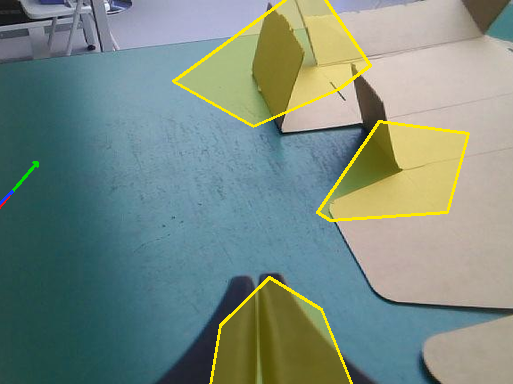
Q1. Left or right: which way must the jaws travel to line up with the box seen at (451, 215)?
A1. Right.

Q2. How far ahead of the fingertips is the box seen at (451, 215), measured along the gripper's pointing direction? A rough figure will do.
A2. 28 cm.

